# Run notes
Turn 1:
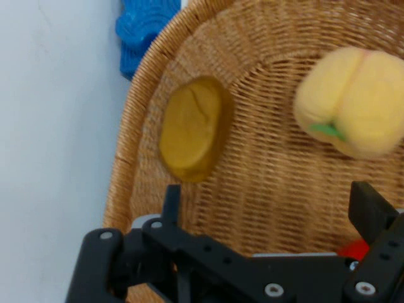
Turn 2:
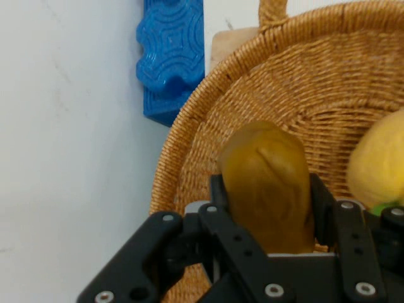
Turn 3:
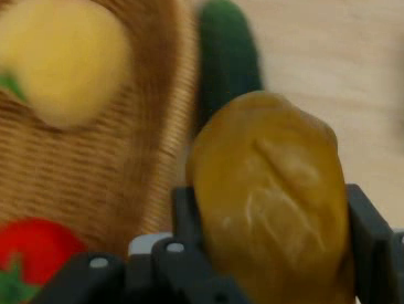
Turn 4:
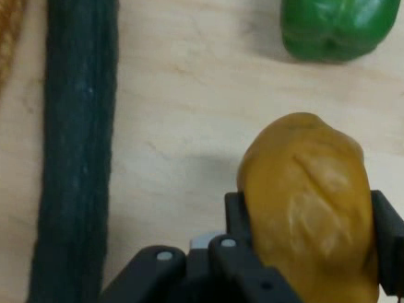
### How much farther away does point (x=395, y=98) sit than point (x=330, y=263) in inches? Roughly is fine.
6 in

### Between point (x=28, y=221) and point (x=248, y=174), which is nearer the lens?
point (x=248, y=174)

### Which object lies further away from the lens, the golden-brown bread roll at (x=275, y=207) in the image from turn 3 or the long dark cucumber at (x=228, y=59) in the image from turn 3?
the long dark cucumber

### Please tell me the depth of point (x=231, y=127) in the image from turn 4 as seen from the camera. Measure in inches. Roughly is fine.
13 in

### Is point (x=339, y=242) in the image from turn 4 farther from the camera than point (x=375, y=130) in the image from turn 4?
nope

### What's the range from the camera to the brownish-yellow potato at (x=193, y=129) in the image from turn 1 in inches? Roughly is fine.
12 in

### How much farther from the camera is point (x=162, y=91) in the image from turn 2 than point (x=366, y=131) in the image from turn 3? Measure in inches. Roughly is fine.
4 in

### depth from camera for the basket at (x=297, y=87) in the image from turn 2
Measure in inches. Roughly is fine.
12 in

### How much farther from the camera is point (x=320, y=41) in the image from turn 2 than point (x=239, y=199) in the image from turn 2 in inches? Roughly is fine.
4 in

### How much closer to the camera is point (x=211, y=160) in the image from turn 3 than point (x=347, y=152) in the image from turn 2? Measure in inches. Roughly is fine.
4 in

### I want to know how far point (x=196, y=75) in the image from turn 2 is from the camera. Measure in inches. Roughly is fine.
18 in

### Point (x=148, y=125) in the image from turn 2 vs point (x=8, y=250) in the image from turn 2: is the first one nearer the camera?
nope

